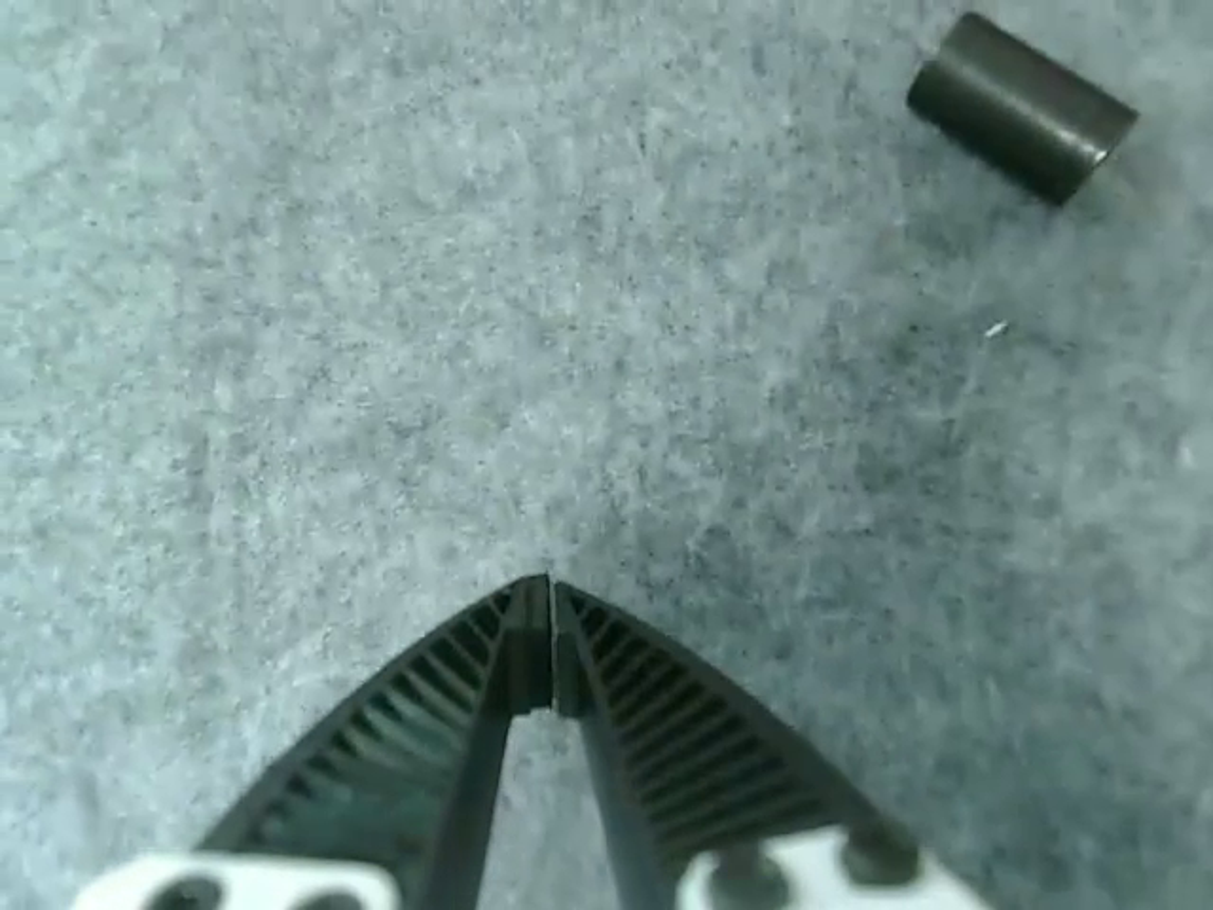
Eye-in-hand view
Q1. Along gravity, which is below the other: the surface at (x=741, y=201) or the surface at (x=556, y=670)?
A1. the surface at (x=741, y=201)

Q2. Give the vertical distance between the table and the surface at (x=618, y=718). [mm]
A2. around 51 millimetres

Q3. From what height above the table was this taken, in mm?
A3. around 152 millimetres

